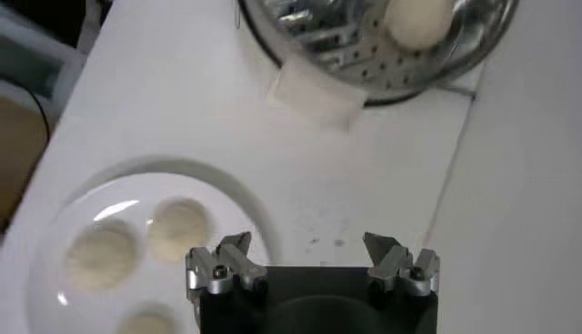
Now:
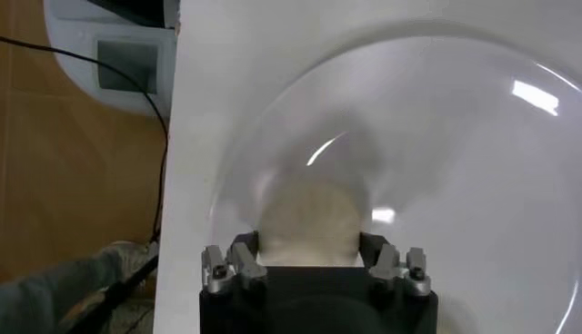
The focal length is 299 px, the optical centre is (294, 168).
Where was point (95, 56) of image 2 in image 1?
out of view
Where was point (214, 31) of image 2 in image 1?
[81, 130]
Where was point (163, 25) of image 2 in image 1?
[75, 46]
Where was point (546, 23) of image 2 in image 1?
[256, 179]
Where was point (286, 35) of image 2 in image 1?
[125, 146]
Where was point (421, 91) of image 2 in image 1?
[184, 197]
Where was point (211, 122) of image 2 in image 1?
[63, 180]
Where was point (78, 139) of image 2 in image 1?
out of view
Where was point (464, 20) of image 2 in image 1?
[220, 166]
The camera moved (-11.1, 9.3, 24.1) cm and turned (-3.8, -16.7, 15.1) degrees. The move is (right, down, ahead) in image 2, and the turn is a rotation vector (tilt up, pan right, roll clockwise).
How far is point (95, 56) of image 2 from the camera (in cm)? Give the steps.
Same point in image 1: out of view, so can't triangulate
Depth by eye ≈ 79.7 cm
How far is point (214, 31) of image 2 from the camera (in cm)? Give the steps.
Same point in image 1: (81, 130)
Lens distortion: small
With the camera's turn undone = (81, 130) rotated by (3.8, 16.7, -15.1) degrees = (187, 155)
Disparity in y = 155 - 31 = 124 px
Pixels from centre = 155 - 168 = -13 px
Depth = (focal length * move down - pixels from centre * move ahead) / disparity = (299 * 9.3 - (-13) * 24.1) / 124 = (2780.7 - (-313.3)) / 124 = 3094 / 124 = 25.0 cm
